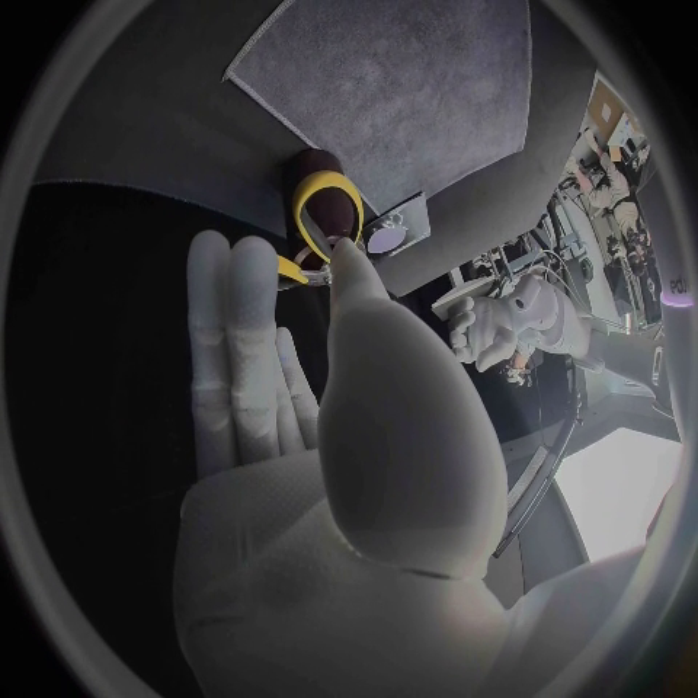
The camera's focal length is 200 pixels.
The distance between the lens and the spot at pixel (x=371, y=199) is 0.276 meters.
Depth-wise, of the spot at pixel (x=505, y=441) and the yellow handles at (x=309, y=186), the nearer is the yellow handles at (x=309, y=186).
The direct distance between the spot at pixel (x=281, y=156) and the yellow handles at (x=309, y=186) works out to 0.134 meters.
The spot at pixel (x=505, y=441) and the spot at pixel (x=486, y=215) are 2.508 meters apart.
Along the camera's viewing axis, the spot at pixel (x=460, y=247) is 0.495 meters out.
